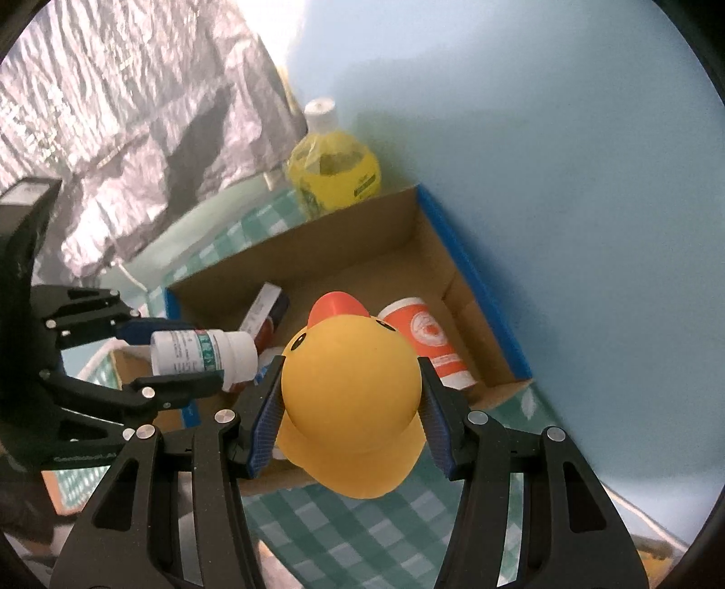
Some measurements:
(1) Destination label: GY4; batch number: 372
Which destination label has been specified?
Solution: The specified destination label is GY4.
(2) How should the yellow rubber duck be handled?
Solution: It should be held with a gentle, even grip so that it is neither squashed nor dropped.
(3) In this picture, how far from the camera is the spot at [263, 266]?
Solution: 28.6 cm
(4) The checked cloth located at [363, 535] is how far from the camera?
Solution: 21.3 cm
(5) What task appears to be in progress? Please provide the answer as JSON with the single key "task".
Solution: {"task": "moving items into or out of an open cardboard box with two grippers"}
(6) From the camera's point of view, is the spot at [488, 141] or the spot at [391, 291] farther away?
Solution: the spot at [391, 291]
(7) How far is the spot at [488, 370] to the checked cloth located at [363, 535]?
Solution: 21.8 cm
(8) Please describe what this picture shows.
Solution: A black gripper holds a yellow rubber duck above an open cardboard box containing several items, while another black gripper at the left holds a white bottle, with a green and white checked cloth beneath the box.
